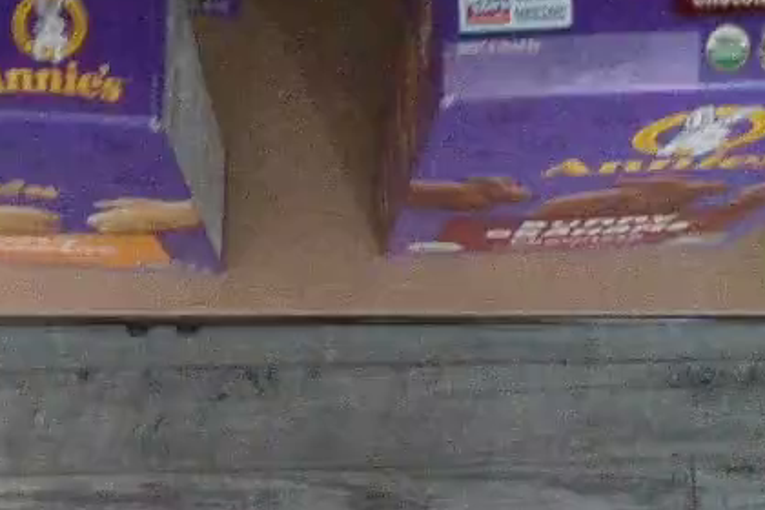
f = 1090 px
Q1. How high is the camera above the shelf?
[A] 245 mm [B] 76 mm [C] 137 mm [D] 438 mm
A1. D

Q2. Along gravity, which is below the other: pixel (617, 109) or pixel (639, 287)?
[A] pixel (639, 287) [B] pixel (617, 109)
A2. A

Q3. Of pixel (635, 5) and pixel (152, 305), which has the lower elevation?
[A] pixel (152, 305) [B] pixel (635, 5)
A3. A

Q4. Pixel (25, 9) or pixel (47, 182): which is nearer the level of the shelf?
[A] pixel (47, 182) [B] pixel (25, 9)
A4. A

